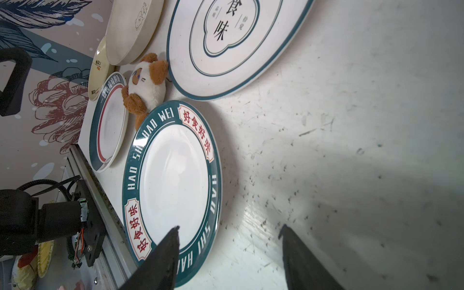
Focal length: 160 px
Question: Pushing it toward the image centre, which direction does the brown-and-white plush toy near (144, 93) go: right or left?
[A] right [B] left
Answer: A

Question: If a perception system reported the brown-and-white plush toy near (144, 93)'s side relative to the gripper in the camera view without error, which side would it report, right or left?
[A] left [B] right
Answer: A

